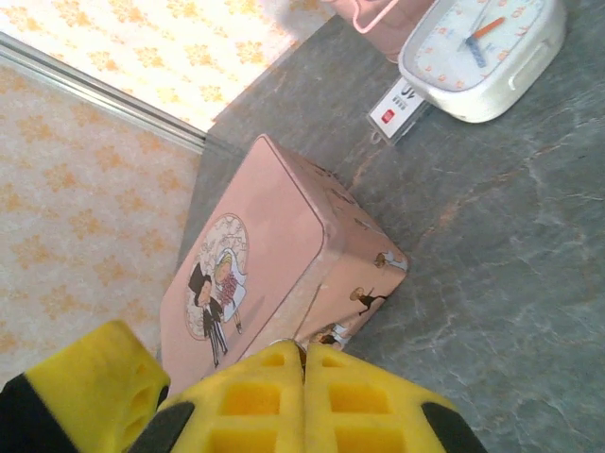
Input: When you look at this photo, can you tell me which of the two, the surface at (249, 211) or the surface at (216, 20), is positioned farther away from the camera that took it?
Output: The surface at (216, 20)
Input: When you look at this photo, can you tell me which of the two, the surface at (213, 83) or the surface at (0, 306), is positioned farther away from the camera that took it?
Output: The surface at (213, 83)
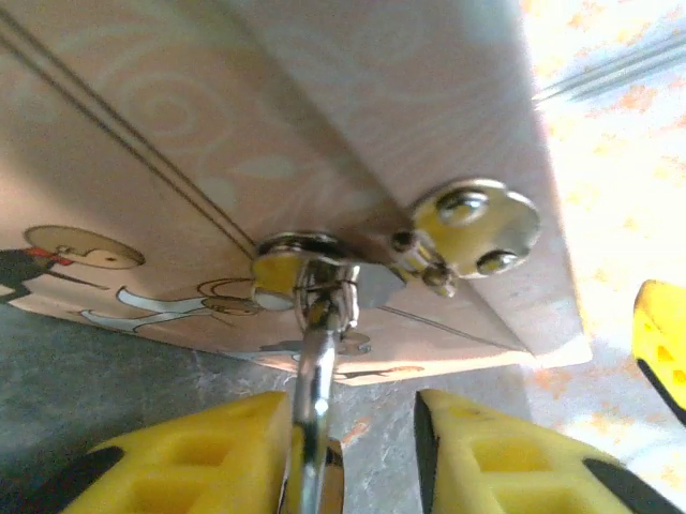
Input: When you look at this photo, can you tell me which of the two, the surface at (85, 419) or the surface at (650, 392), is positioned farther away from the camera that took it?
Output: The surface at (650, 392)
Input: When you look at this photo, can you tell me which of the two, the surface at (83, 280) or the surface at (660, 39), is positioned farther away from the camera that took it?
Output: The surface at (660, 39)
